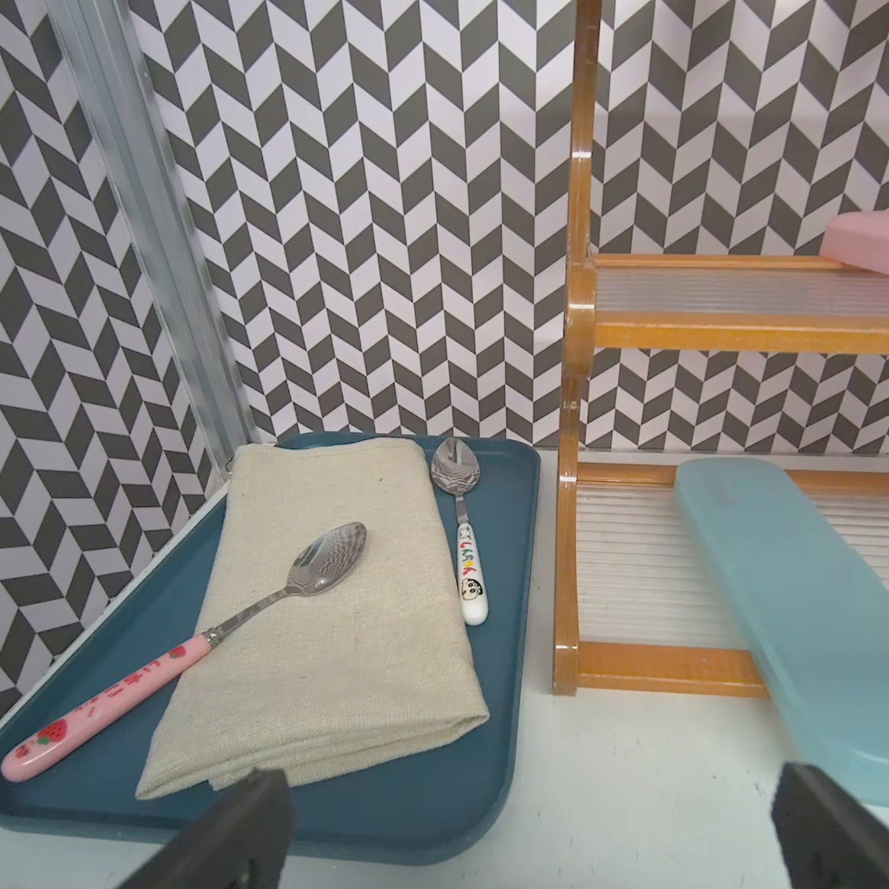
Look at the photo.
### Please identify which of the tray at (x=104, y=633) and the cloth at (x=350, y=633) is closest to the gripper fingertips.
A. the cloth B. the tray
A.

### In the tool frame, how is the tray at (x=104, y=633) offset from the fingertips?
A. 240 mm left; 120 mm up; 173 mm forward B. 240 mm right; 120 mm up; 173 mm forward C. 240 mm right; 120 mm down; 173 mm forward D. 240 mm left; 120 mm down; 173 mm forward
D.

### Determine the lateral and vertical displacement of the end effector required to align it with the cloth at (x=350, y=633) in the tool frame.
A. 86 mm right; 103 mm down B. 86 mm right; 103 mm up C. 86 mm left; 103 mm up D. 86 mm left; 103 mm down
D.

